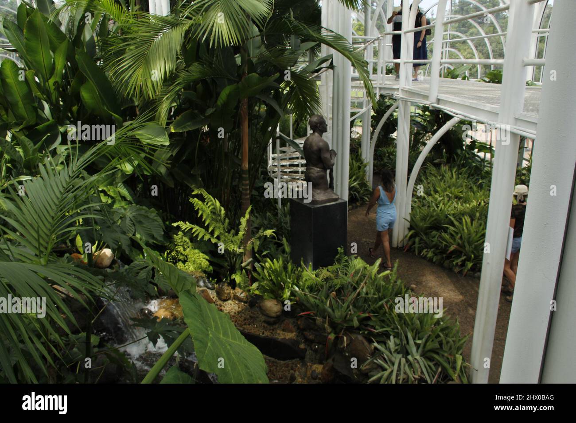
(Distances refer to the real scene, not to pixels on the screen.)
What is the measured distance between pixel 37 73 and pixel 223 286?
3.26 meters

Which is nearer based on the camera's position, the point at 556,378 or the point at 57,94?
the point at 556,378

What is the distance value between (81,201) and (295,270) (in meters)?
3.31

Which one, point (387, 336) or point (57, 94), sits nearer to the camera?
point (387, 336)

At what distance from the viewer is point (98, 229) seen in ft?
10.7

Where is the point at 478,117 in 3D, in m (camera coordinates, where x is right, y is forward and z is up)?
(1.67, 4.12, 0.82)

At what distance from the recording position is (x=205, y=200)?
537 cm

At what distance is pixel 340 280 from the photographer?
16.8 feet

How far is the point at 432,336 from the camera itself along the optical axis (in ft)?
14.9

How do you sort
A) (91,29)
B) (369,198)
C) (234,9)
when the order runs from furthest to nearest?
(369,198)
(91,29)
(234,9)

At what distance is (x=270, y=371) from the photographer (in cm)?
449

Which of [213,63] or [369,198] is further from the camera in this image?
[369,198]

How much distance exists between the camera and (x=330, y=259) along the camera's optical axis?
577 cm

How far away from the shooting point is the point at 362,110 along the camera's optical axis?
835 centimetres

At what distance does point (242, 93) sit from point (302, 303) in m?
2.33

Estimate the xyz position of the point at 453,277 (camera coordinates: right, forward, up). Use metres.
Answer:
(2.36, 6.65, -0.94)

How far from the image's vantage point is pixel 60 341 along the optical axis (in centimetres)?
198

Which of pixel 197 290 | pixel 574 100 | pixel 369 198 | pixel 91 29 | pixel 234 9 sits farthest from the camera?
pixel 369 198

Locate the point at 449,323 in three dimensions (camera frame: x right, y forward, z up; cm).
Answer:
(165, 480, -115)

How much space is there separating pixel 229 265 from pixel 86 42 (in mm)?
3344

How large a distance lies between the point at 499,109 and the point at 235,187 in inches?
151

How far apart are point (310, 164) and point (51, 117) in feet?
10.4

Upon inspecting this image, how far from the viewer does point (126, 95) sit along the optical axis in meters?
5.46
